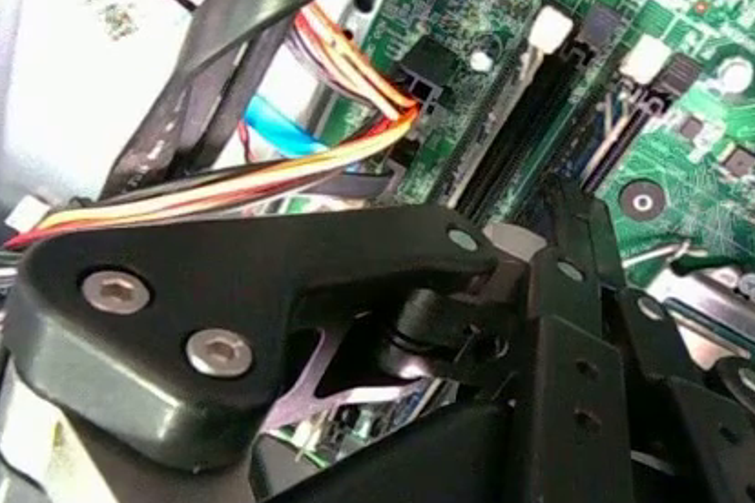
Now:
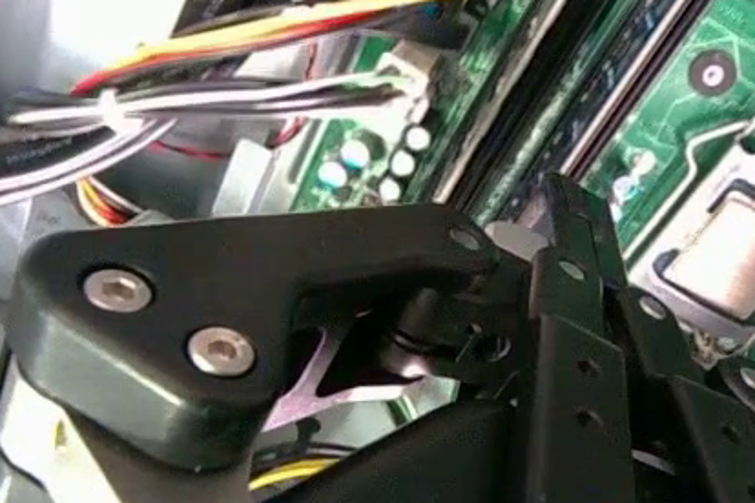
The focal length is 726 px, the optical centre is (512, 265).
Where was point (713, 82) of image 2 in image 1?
[644, 209]
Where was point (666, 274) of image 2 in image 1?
hidden
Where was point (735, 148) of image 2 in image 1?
[667, 270]
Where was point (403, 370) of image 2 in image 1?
on the gripper
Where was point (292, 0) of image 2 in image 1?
[215, 170]
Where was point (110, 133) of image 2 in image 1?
hidden
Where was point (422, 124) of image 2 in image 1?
hidden
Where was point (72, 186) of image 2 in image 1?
hidden
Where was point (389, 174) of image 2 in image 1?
hidden
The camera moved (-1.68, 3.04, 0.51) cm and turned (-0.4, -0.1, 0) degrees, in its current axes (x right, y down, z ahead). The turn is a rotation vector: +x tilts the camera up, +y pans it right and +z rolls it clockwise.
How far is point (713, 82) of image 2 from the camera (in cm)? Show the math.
In image 1: (644, 209)
Lens distortion: small
Without the rotation = (644, 209) rotated by (0.4, 0.1, 0) degrees = (645, 204)
Disparity in y = 204 − 82 = 122 px
Pixels from centre = 204 − 265 = -61 px
Depth = (focal length × move down − pixels from centre × move ahead) ÷ disparity = (726 × 3.04 − (-61) × 0.51) ÷ 122 = (2207.04 − (-31.11)) ÷ 122 = 2238.15 ÷ 122 = 18.3 cm
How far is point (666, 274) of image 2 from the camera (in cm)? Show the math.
In image 1: hidden, so can't triangulate
Depth by eye ≈ 21.0 cm
